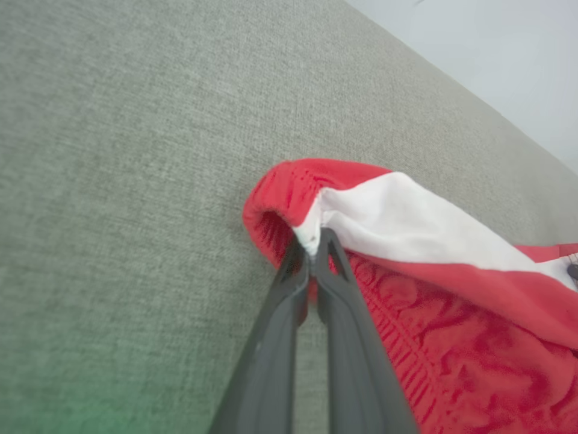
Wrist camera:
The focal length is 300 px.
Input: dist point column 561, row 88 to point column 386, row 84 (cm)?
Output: Best guess: 51 centimeters.
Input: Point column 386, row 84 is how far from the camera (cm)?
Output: Maybe 21 centimeters.
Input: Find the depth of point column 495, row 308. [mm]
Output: Roughly 126 millimeters.
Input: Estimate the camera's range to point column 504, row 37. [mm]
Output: Depth: 416 millimeters.
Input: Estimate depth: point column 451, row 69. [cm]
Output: It's 47 centimeters away.
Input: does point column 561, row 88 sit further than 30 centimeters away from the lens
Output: yes
